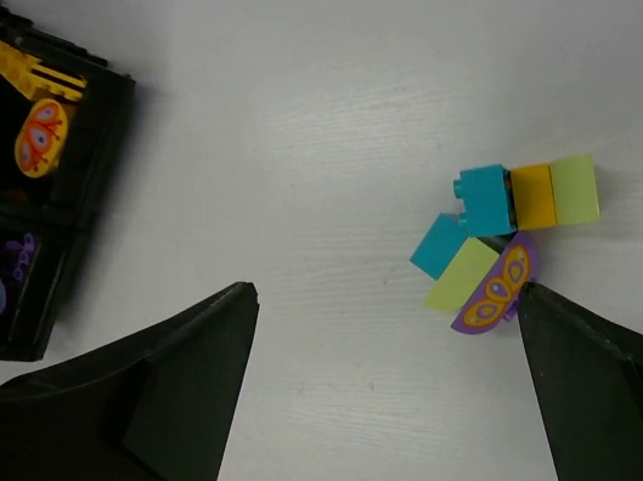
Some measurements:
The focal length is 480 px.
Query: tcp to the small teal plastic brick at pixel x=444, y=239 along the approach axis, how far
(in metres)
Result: Along where the gripper points, the separation between its tips and the small teal plastic brick at pixel x=444, y=239 is 0.080 metres.
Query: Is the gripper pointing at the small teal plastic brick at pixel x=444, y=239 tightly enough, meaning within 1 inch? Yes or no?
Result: No.
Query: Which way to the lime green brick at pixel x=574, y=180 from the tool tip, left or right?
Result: For alignment with the lime green brick at pixel x=574, y=180, the direction of travel is right.
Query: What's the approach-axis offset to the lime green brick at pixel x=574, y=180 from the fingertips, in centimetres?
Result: The forward distance from the fingertips along the tool axis to the lime green brick at pixel x=574, y=180 is 7.8 centimetres.
